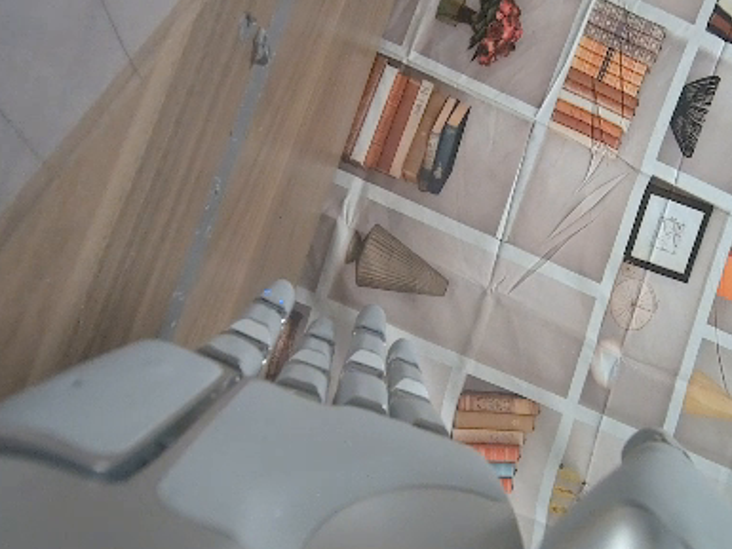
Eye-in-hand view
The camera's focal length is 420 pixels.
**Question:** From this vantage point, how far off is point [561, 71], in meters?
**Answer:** 0.56 meters.

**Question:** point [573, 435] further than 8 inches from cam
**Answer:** Yes.

